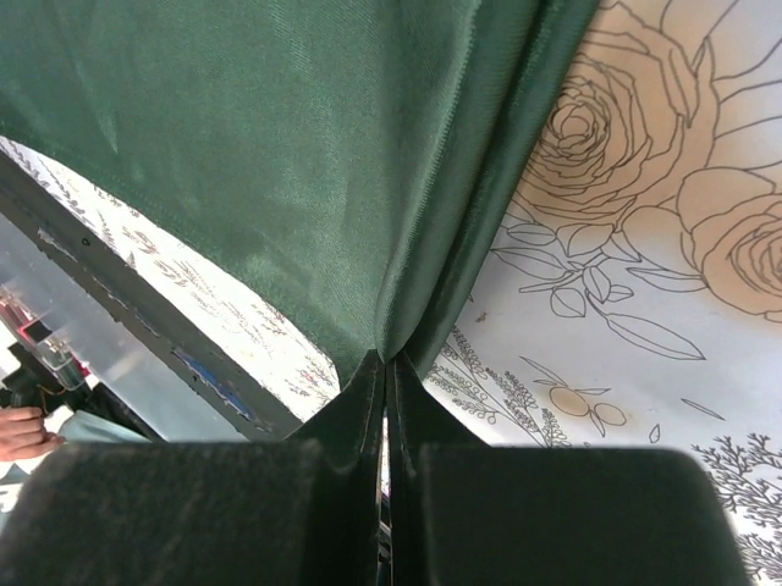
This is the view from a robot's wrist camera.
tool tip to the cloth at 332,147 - 65 mm
